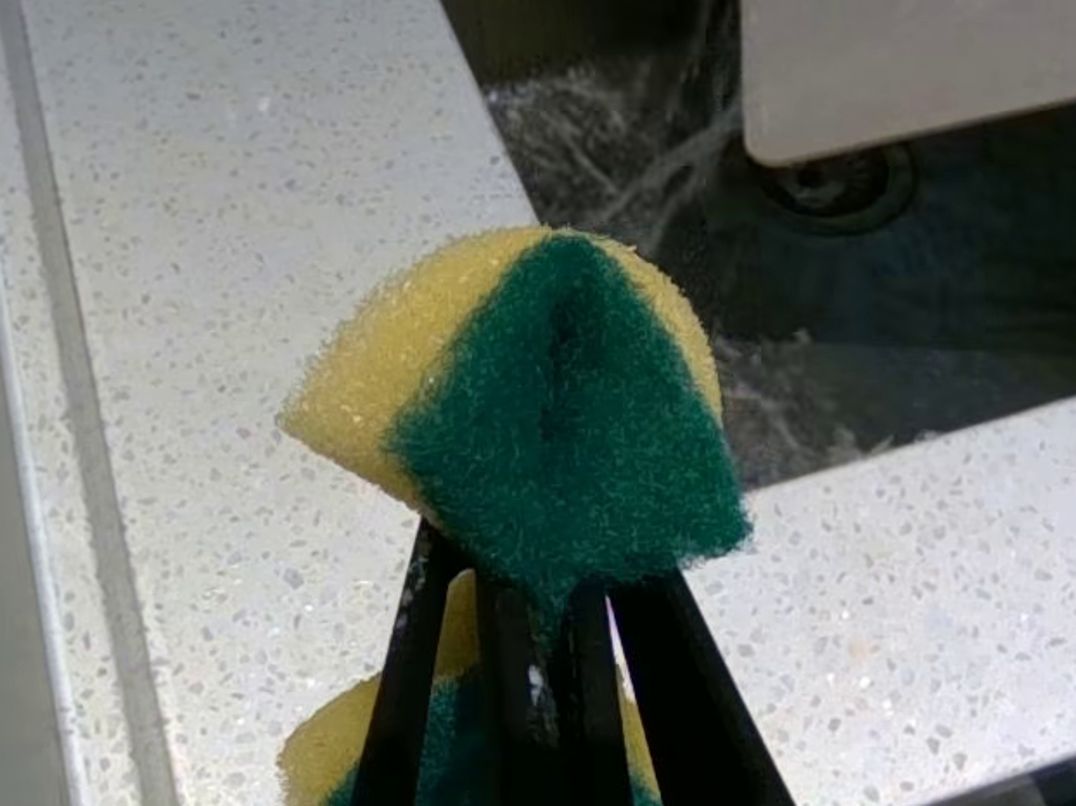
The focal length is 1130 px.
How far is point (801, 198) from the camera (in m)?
0.676
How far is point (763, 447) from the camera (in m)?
0.595
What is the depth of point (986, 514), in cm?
32.3
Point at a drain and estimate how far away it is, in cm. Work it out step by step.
Position in the image: (839, 194)
Endpoints: (775, 203), (914, 183)
Span in the image = sqrt((914 - 775)^2 + (203 - 183)^2) = 140 px
Actual span: about 8.8 cm
Depth = focal length * actual span / span in the image = 1130 * 8.8 / 140 = 71.0 cm
